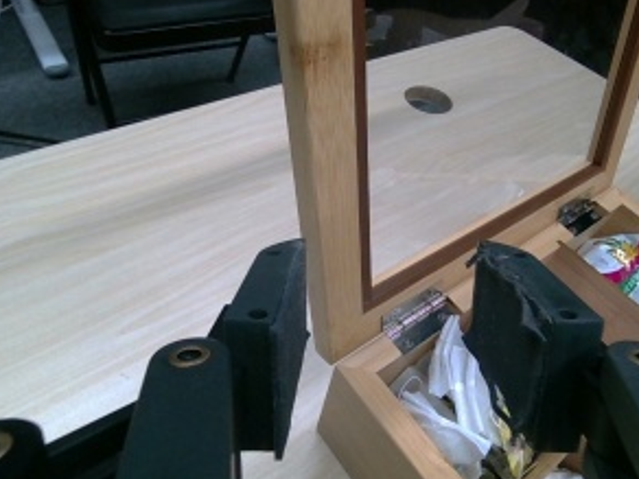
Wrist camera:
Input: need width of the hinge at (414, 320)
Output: 1.7 cm.
